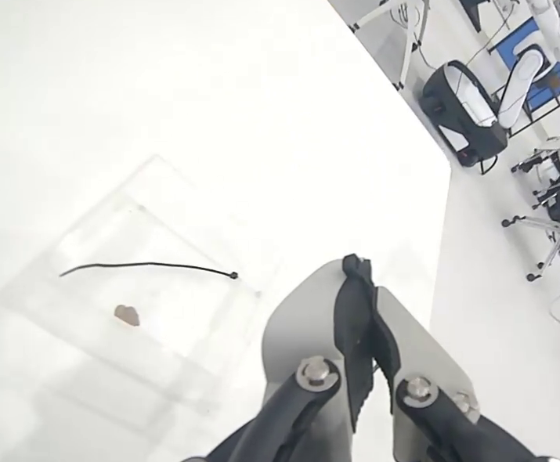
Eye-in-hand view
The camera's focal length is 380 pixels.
* **camera range to the small brown scrap @ [127, 315]:** 8.7 inches
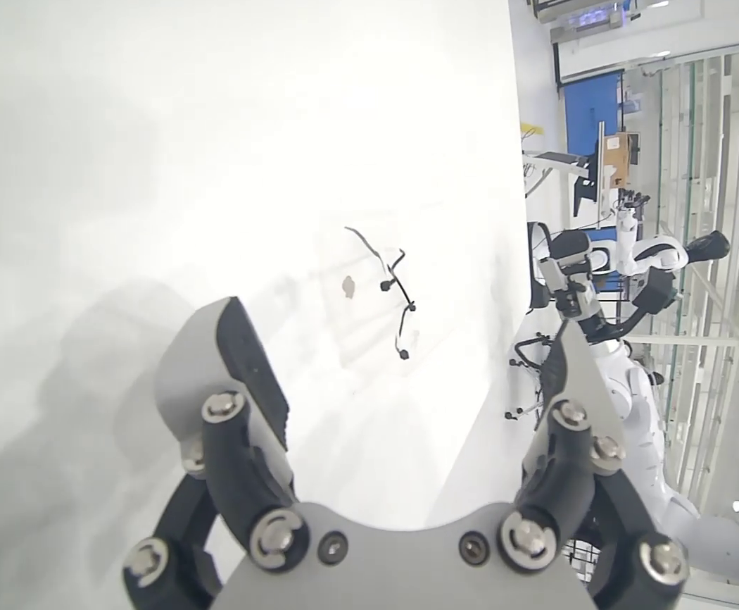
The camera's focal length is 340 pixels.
* **camera range to point [84, 427]:** 4.3 inches
